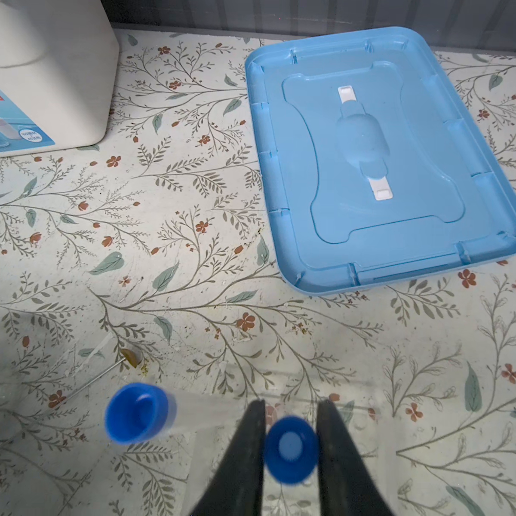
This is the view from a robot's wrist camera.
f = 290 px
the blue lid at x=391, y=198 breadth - 25 cm
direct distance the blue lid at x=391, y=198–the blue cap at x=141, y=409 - 28 cm
